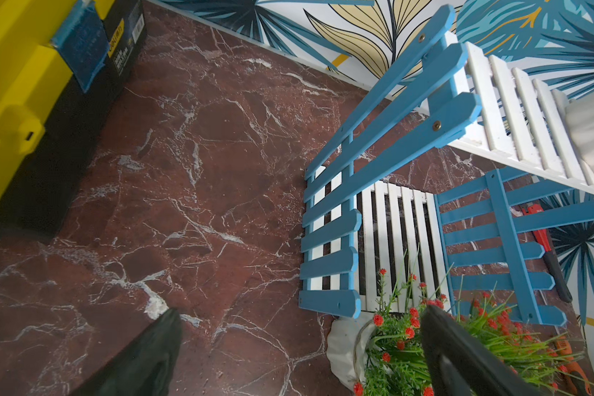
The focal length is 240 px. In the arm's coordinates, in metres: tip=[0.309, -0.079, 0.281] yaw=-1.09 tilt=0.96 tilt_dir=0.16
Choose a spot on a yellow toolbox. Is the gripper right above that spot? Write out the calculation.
Yellow toolbox: at (16, 0)
Spot straight below the gripper: (218, 302)
Gap right in the picture ≈ -0.189 m
Gap up in the picture ≈ 0.196 m
Picture right, in the arm's axes = (cos(yaw), sin(yaw)) = (cos(-1.09), sin(-1.09)) = (0.462, -0.887)
Picture up, in the arm's axes = (-sin(yaw), cos(yaw)) = (0.887, 0.462)
Move = gap right * picture right + gap up * picture up = -0.189 * (0.462, -0.887) + 0.196 * (0.887, 0.462) = (0.087, 0.258) m
New position = tip + move = (0.309, -0.079) + (0.087, 0.258) = (0.396, 0.179) m
Length of the move = sqrt(0.087^2 + 0.258^2) = 0.272 m
Lined up (within 0.02 m)? 0.272 >= 0.02, so no
